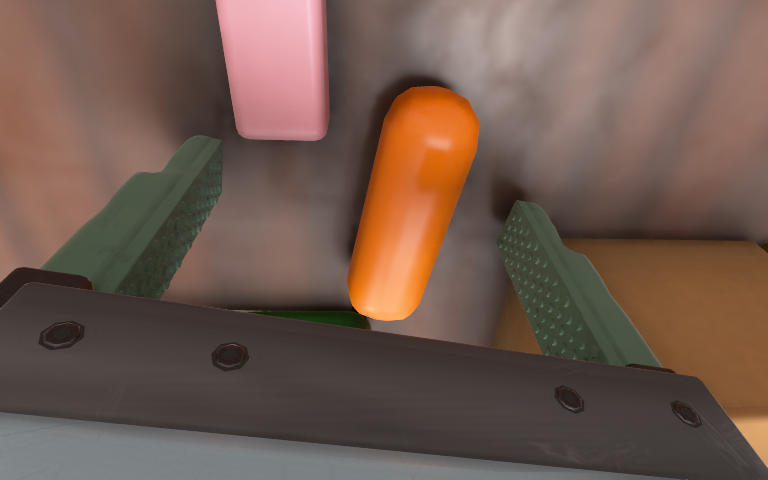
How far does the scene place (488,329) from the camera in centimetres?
20.8

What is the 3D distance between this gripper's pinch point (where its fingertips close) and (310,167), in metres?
0.03

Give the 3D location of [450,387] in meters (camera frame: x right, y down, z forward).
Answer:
(0.010, 0.021, 0.062)

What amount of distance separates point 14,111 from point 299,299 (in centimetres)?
12.0

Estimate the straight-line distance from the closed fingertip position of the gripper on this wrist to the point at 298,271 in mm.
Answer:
54

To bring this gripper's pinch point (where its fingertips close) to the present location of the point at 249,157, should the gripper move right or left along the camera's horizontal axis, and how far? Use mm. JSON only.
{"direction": "left", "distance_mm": 44}

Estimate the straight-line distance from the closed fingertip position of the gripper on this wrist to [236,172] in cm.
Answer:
5.0

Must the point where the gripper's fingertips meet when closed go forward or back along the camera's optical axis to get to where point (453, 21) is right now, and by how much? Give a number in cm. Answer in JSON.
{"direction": "back", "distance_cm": 2.2}

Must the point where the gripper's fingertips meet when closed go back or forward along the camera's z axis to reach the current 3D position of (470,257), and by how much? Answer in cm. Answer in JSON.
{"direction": "forward", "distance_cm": 3.0}

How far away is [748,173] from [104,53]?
0.23 m

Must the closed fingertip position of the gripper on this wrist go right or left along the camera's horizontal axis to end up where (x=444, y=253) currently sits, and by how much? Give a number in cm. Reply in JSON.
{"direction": "right", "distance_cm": 3.0}

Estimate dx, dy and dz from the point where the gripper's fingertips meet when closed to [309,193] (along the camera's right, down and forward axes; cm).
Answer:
(-2.4, -0.2, 1.0)

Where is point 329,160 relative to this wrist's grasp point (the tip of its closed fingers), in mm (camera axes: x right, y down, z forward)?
(-15, -13, 3)

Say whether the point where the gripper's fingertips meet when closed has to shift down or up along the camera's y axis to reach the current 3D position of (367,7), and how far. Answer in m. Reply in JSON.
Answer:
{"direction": "up", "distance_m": 0.053}

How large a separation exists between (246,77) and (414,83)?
0.05 meters

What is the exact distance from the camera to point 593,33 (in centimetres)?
13.3

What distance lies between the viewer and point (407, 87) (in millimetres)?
141

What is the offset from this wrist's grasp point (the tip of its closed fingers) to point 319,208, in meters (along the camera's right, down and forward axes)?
(-0.021, 0.003, 0.014)

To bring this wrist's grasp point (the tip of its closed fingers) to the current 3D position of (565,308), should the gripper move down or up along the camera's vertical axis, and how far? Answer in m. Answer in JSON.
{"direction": "down", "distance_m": 0.034}

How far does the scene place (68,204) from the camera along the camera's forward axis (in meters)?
0.16
